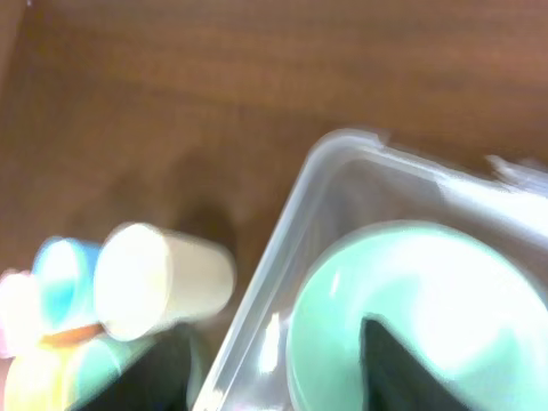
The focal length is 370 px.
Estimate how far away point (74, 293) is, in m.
0.311
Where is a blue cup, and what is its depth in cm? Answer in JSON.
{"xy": [64, 262], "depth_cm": 33.2}
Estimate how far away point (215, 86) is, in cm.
37.0
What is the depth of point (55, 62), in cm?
59.5
